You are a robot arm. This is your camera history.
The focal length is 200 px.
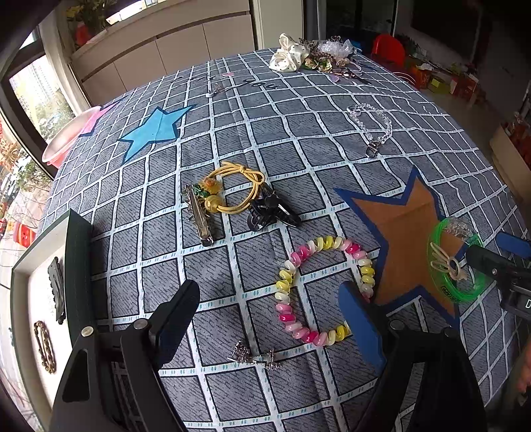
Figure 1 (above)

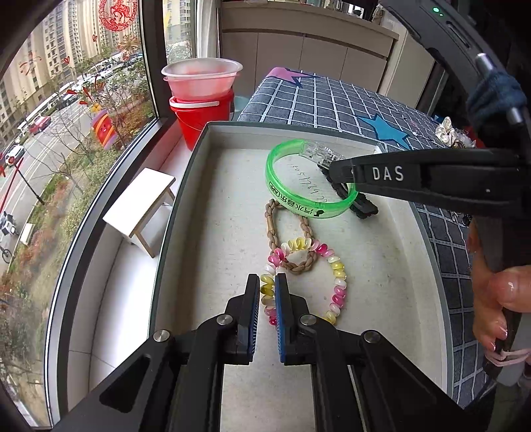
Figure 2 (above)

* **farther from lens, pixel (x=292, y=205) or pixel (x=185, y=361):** pixel (x=292, y=205)
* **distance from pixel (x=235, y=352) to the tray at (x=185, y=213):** 11.6 cm
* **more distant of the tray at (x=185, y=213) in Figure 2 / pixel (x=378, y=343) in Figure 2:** the tray at (x=185, y=213) in Figure 2
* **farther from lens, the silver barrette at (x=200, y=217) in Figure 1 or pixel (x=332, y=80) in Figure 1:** pixel (x=332, y=80) in Figure 1
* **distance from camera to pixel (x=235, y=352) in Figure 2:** 6.6 cm
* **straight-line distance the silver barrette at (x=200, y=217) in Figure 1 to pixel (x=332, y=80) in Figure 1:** 29.9 cm
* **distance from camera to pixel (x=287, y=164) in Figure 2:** 21.3 cm
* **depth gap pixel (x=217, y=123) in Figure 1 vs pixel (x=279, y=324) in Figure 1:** 9.6 cm
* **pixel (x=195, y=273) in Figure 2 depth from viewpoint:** 14.3 cm
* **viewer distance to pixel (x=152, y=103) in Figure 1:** 27.7 cm
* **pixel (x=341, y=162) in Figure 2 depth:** 14.5 cm
